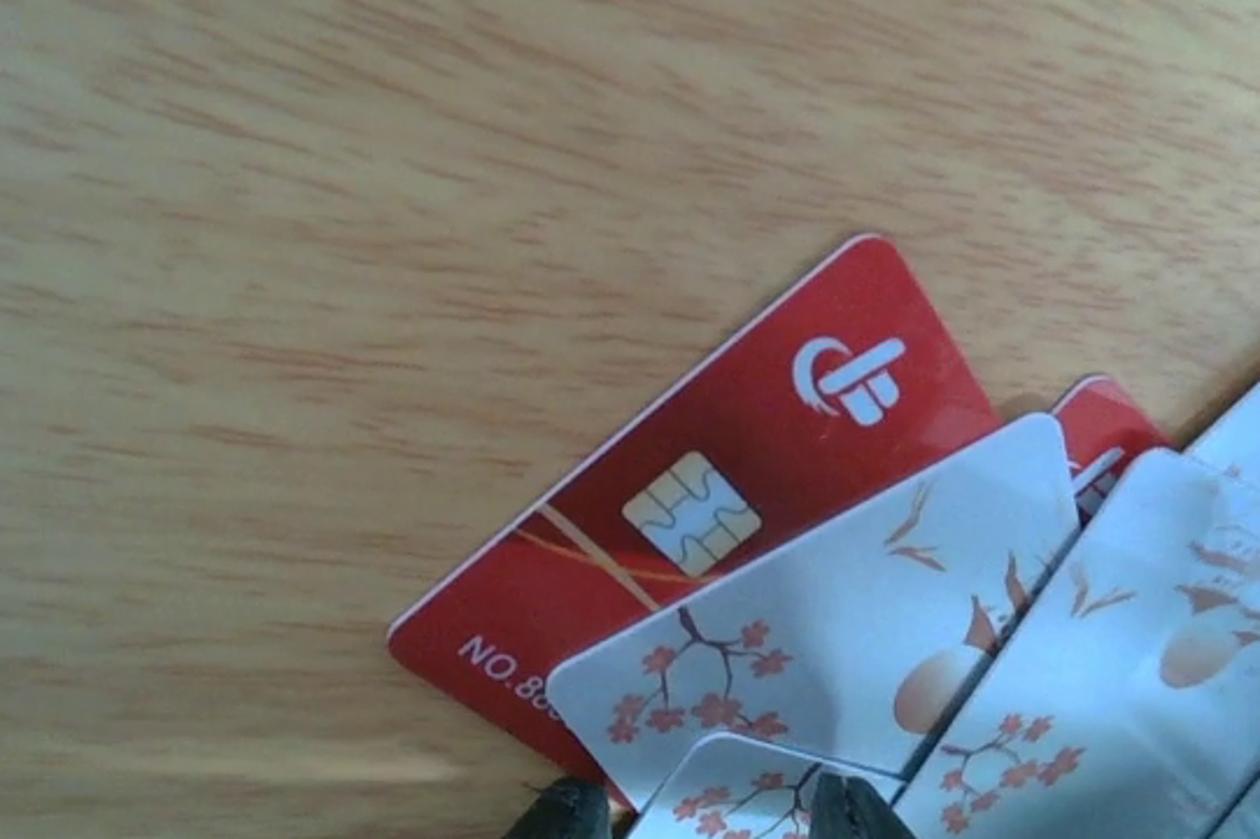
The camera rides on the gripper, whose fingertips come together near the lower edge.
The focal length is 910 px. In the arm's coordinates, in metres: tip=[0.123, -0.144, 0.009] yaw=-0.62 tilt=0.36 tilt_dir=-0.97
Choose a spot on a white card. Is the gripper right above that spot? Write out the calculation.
White card: pixel (1158, 667)
Spot straight below the gripper: (700, 804)
Gap right in the picture ≈ 0.058 m
Gap up in the picture ≈ 0.005 m
Picture right, in the arm's axes = (cos(yaw), sin(yaw)) = (cos(-0.62), sin(-0.62)) = (0.814, -0.581)
Picture up, in the arm's axes = (-sin(yaw), cos(yaw)) = (0.581, 0.814)
Move = gap right × picture right + gap up × picture up = 0.058 × (0.814, -0.581) + 0.005 × (0.581, 0.814) = (0.050, -0.030) m
Goal = tip + move = (0.123, -0.144) + (0.050, -0.030) = (0.173, -0.174) m
Length of the move = √(0.050² + (-0.030)²) = 0.058 m
Lined up (within 0.02 m)? 0.058 ≥ 0.02, so no
